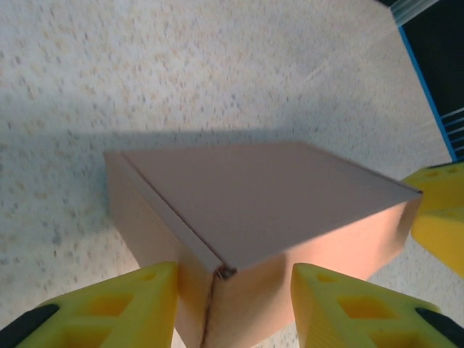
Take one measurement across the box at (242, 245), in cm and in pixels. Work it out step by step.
Real span ≈ 14.6 cm
Edge pixels: (132, 252), (406, 236)
Span in the image = √((406 - 132)² + (252 - 236)²) = 274 px
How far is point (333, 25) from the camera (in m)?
0.41
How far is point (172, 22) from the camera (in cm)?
23.4
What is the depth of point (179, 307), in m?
0.09
